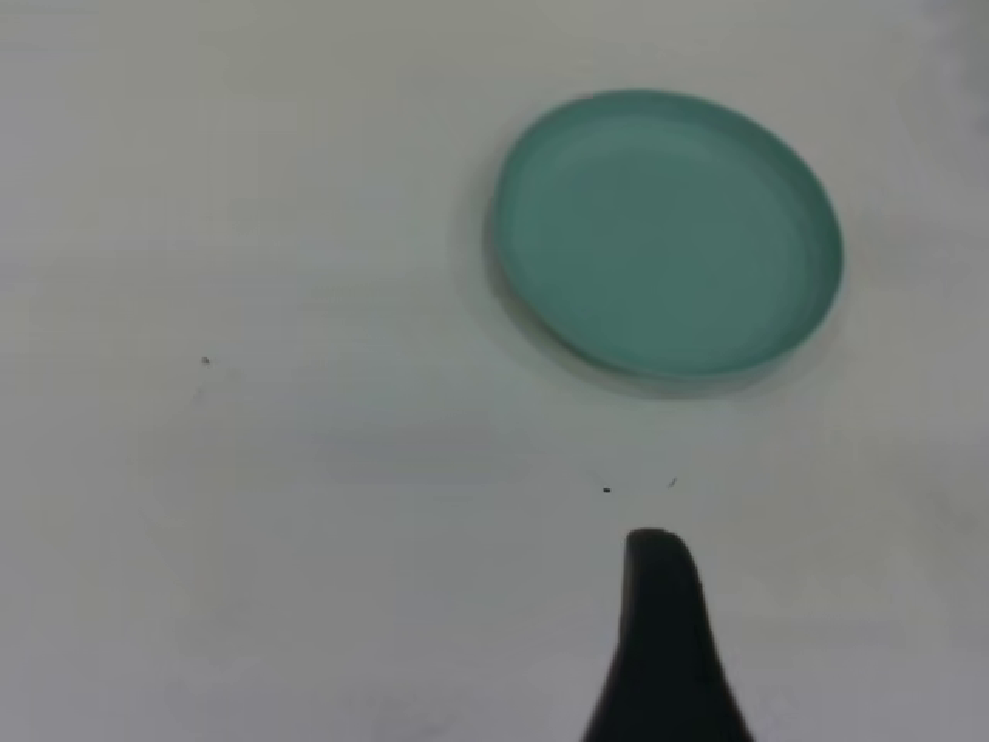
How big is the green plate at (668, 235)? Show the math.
Actual size ≈ 19.6 cm
Edges: (495, 234), (839, 234)
Size in pixels = 839 - 495 = 344 px
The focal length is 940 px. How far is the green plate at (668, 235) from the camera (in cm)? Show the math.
Depth = focal length × actual size / size in pixels = 940 × 19.6 / 344 = 53.6 cm
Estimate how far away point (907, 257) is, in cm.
55.8
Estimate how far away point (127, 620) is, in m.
0.41
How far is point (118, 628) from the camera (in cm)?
40.9
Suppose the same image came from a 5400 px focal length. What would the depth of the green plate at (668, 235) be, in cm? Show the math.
Depth = focal length × actual size / size in pixels = 5400 × 19.6 / 344 = 307.7 cm
